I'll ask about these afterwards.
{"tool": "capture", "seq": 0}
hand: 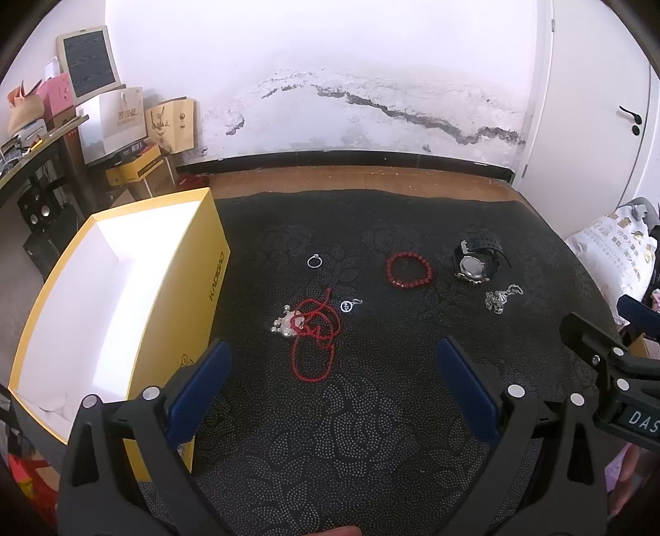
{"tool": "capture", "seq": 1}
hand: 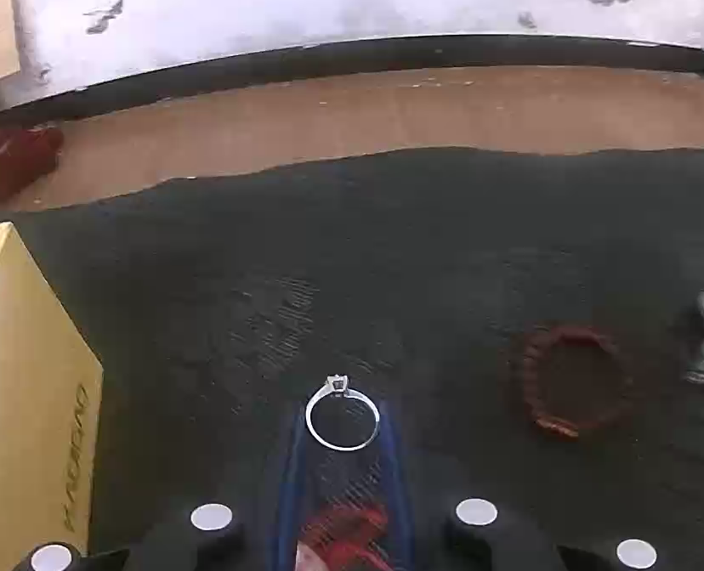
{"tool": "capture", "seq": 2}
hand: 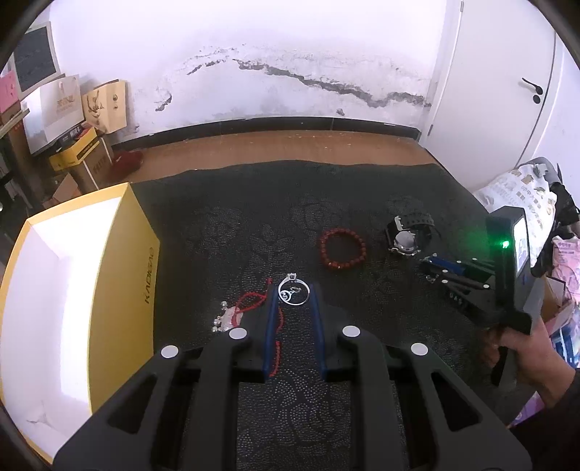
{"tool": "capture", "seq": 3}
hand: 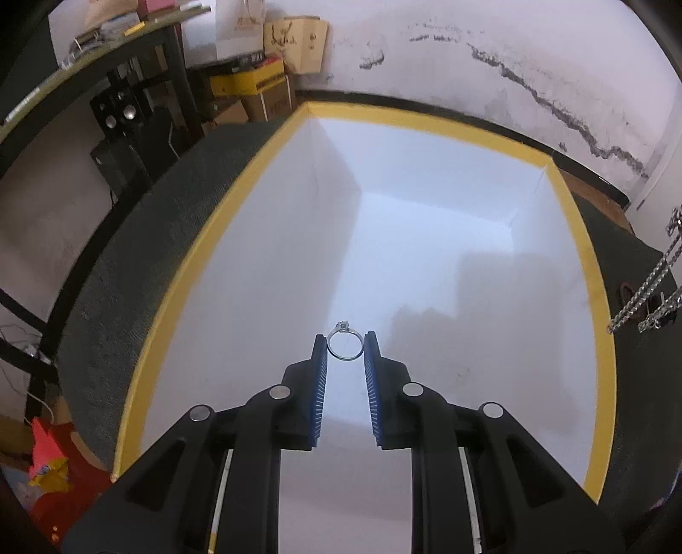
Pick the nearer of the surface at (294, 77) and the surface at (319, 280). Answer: surface at (319, 280)
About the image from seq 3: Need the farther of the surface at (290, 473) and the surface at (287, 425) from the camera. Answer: surface at (290, 473)
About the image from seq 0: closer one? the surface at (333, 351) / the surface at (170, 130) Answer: surface at (333, 351)
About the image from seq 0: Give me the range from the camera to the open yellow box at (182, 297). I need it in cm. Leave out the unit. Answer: 20.0
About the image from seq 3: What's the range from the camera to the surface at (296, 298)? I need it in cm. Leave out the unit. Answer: 21.9
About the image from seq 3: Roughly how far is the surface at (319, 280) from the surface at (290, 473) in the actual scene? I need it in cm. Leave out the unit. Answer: 16.2
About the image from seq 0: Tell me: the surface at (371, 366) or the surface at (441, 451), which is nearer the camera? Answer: surface at (441, 451)
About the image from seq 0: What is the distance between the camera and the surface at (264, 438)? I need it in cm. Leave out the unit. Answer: 18.3
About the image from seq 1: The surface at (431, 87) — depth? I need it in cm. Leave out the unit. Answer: 138.0
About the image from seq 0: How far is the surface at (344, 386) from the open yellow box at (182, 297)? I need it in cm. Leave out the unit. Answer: 17.3
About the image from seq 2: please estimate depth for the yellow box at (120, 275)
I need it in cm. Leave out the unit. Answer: 15.5
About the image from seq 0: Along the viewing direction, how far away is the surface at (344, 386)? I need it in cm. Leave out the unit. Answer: 22.1
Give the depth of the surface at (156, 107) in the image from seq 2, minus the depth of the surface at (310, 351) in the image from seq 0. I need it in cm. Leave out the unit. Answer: 84.3
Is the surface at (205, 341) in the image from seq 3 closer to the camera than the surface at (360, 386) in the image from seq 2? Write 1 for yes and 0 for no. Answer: 0
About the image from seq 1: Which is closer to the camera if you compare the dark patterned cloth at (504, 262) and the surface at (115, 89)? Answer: dark patterned cloth at (504, 262)
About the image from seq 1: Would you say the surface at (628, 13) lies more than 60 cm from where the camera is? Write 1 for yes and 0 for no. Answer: 1
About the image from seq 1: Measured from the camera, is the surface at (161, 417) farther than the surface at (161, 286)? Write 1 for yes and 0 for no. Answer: 0
